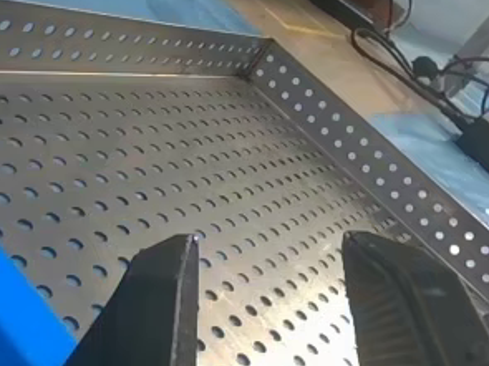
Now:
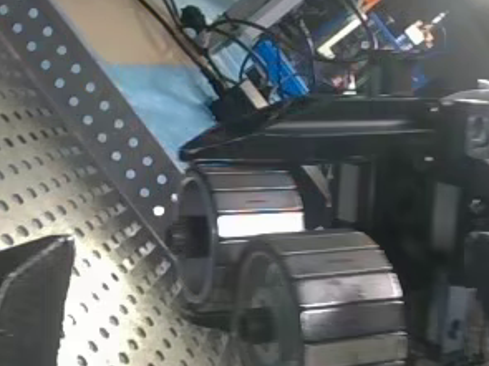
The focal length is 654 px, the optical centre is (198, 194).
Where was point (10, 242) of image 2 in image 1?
[315, 241]
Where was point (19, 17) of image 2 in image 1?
[285, 87]
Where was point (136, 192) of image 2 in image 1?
[402, 208]
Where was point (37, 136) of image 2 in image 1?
[316, 171]
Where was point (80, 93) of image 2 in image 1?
[342, 136]
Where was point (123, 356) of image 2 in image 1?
hidden
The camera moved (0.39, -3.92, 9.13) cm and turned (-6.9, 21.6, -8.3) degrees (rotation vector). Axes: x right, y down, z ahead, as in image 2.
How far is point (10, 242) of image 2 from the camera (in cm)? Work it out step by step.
Match in image 1: (315, 241)
Lens distortion: small
Corrected for the turn = (315, 241) rotated by (6.9, -21.6, 8.3) degrees = (64, 160)
Parallax in y = 160 − 242 = -82 px
Pixels from centre = 160 − 194 = -34 px
Depth = (focal length × move down − pixels from centre × move ahead) ÷ parallax = (654 × (-3.92) − (-34) × 9.13) ÷ (-82) = (-2563.68 − (-310.42)) ÷ (-82) = -2253.26 ÷ (-82) = 27.5 cm
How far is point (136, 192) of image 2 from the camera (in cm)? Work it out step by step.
Match in image 1: (402, 208)
Lens distortion: small
Corrected for the turn = (402, 208) rotated by (6.9, -21.6, 8.3) degrees = (152, 140)
Parallax in y = 140 − 192 = -52 px
Pixels from centre = 140 − 194 = -54 px
Depth = (focal length × move down − pixels from centre × move ahead) ÷ parallax = (654 × (-3.92) − (-54) × 9.13) ÷ (-52) = (-2563.68 − (-493.02)) ÷ (-52) = -2070.66 ÷ (-52) = 39.8 cm
